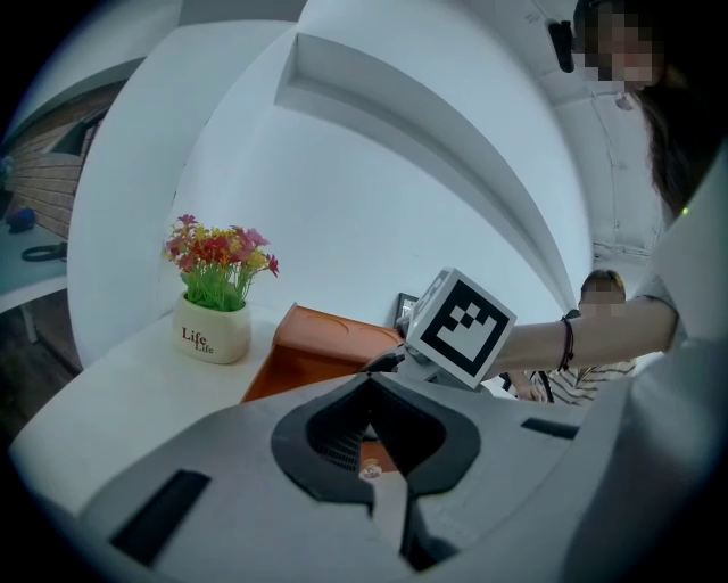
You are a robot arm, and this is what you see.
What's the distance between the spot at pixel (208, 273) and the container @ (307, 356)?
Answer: around 0.170 m
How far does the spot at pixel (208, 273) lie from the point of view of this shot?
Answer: around 0.174 m
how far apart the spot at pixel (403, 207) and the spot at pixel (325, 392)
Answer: around 0.560 m
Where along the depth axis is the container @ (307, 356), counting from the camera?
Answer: around 0.216 m
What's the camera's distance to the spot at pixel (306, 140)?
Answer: around 0.379 m
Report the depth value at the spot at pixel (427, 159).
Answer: around 0.504 m
